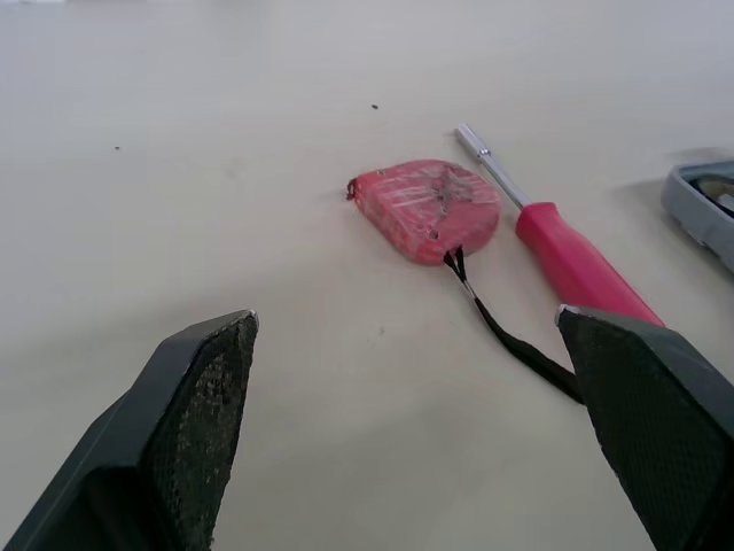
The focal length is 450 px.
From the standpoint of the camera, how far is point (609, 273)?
16.4 centimetres

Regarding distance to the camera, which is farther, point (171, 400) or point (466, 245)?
point (466, 245)

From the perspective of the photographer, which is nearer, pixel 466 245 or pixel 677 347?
pixel 677 347

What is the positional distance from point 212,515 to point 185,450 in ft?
0.055

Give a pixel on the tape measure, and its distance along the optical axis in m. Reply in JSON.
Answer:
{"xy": [427, 209], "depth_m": 0.181}

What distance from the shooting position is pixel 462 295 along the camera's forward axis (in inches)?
6.80

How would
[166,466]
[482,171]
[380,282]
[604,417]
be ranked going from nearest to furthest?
[166,466] < [604,417] < [380,282] < [482,171]

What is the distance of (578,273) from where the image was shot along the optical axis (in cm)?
16.7

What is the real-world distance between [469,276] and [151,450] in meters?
0.144

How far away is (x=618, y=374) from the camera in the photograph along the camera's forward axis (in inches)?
3.17

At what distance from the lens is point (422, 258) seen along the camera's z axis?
0.581 feet

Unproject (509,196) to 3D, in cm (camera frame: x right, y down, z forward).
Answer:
(6.6, -3.8, 21.5)

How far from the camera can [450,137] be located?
243mm

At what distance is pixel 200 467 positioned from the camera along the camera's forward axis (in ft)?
0.228

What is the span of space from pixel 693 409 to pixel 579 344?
0.112ft

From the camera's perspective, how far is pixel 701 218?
0.200 metres

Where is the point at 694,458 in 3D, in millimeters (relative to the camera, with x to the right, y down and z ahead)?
(45, 25, 62)
